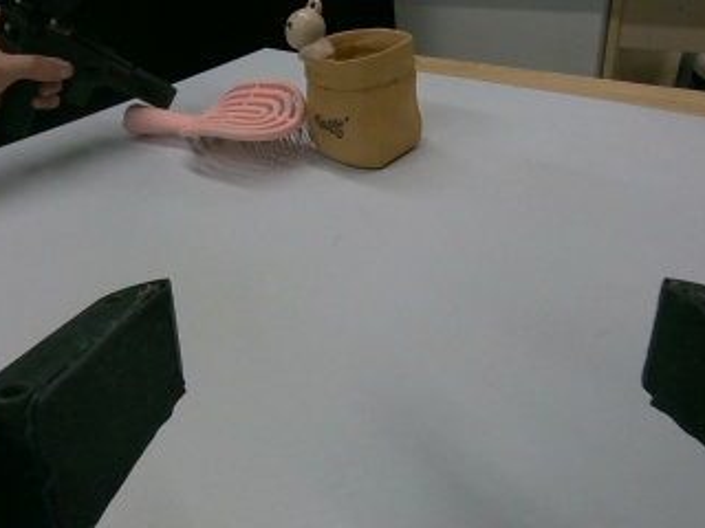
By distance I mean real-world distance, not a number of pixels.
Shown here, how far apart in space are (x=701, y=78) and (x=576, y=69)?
2.196 feet

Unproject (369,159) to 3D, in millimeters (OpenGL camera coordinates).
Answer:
(12, 73, -333)

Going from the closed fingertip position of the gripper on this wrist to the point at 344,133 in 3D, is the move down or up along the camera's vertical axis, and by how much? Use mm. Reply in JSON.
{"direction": "up", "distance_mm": 96}

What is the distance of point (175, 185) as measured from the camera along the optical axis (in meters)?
0.378

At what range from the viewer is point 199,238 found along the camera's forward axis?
30.9 cm

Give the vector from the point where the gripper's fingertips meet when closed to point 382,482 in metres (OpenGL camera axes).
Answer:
(-0.002, -0.069, -0.052)

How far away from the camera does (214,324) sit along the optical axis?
0.796ft

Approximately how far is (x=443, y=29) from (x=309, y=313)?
158.0 centimetres

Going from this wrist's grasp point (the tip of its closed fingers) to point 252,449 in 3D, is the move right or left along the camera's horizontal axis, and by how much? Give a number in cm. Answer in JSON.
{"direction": "left", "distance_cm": 5.0}

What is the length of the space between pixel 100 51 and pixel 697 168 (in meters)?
0.469

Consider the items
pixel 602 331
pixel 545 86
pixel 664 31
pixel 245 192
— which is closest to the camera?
pixel 602 331

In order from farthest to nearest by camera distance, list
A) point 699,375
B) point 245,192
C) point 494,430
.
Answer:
point 245,192, point 494,430, point 699,375

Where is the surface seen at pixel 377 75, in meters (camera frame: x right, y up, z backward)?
(0.016, 0.119, -0.300)

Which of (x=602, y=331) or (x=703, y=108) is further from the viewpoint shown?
(x=703, y=108)

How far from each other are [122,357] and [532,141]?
0.323 meters

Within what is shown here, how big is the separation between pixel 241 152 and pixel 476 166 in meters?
0.200

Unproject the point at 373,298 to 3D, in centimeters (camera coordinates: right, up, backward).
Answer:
(1.1, -1.7, -23.7)

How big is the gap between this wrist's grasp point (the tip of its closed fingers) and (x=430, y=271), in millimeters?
135

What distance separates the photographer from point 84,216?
0.364m

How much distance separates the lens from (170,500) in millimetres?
173

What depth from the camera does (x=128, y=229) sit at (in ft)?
1.101

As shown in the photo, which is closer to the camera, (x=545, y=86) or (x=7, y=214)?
(x=7, y=214)

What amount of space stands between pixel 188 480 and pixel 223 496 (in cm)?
1.7

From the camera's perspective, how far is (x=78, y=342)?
0.224 ft

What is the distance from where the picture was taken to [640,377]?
0.577ft

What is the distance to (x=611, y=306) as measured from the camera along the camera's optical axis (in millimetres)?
205

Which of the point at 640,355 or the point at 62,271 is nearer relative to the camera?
the point at 640,355
